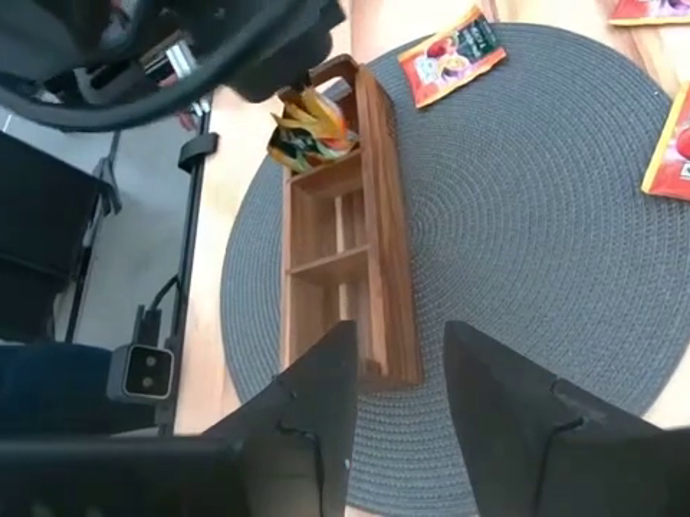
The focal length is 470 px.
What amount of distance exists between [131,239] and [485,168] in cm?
212.1

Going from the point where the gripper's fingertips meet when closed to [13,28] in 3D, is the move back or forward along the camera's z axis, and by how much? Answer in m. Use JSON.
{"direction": "forward", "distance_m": 0.026}

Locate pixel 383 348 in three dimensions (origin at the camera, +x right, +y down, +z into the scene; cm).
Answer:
(2.2, 5.2, 26.6)

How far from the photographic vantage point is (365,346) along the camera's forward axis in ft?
1.048

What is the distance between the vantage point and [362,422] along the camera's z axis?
1.022 ft

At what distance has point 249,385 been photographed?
1.242 ft

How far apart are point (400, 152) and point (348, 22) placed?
0.190m

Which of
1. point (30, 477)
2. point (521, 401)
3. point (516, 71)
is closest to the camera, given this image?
point (30, 477)

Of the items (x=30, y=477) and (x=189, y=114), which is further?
(x=189, y=114)

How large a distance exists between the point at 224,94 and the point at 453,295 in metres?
0.395

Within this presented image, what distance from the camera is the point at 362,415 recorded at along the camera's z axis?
12.34 inches

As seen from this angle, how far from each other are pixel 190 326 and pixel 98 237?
2186mm

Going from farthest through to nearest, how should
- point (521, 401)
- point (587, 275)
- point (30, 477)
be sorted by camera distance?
point (587, 275), point (521, 401), point (30, 477)

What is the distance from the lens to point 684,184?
0.807 ft

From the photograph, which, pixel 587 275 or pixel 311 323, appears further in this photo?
pixel 311 323

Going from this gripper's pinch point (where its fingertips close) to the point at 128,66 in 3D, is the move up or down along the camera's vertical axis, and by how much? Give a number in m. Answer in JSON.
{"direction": "up", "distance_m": 0.108}

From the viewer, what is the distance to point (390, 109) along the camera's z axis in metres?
0.388

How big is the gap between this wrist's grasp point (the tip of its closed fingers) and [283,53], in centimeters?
14.2

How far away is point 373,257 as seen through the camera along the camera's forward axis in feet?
0.956

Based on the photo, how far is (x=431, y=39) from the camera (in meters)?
0.393

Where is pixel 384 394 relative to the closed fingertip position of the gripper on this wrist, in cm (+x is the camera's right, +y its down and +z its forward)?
(1.3, 7.2, 20.2)

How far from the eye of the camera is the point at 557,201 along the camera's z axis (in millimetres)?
291

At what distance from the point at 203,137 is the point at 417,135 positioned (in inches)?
10.91

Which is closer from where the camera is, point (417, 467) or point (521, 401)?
point (521, 401)

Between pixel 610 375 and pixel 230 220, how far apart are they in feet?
1.161

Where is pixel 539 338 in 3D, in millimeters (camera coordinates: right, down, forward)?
(114, 47, 268)

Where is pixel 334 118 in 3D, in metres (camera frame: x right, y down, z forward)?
(-0.008, -0.101, 0.337)
